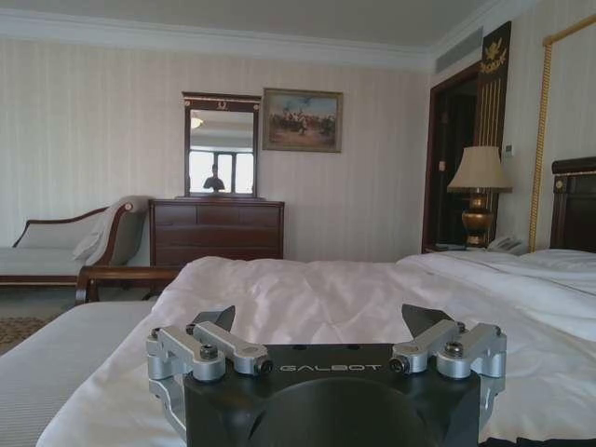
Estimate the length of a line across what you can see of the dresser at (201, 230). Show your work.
Actual size ≈ 113.0 cm
Edges: (150, 232), (283, 229)
Size in pixels = √((283 − 150)² + (232 − 229)²) = 133 px
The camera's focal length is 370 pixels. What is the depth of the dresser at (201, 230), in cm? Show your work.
Distance from the camera = focal length × actual size ÷ size in pixels = 370 × 113.0 ÷ 133 = 314.4 cm
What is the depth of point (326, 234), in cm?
386.0
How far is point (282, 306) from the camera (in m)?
1.04
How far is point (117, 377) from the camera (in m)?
0.59
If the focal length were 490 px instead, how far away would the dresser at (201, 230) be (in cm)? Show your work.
Distance from the camera = focal length × actual size ÷ size in pixels = 490 × 113.0 ÷ 133 = 416.3 cm
